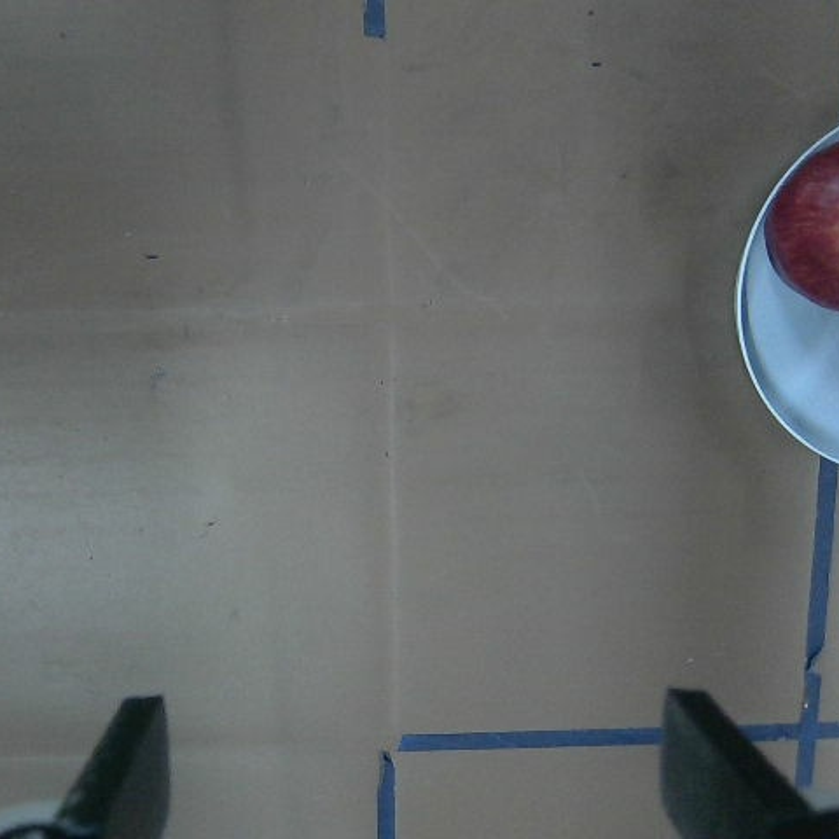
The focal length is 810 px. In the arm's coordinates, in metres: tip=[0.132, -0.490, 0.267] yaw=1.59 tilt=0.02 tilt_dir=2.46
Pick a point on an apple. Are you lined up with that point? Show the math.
Apple: pixel (838, 214)
Going straight down, the gripper lands at: (371, 486)
Gap right in the image ~ 0.195 m
Gap up in the image ~ 0.123 m
Image right, in the arm's axes = (cos(yaw), sin(yaw)) = (cos(1.59), sin(1.59)) = (-0.019, 1.000)
Image up, in the arm's axes = (-sin(yaw), cos(yaw)) = (-1.000, -0.019)
Move = gap right * image right + gap up * image up = 0.195 * (-0.019, 1.000) + 0.123 * (-1.000, -0.019) = (-0.127, 0.193) m
Target = tip + move = (0.132, -0.490) + (-0.127, 0.193) = (0.005, -0.297) m
Length of the move = sqrt((-0.127)**2 + 0.193**2) = 0.231 m
Lined up (within 0.02 m)? 0.231 >= 0.02, so no
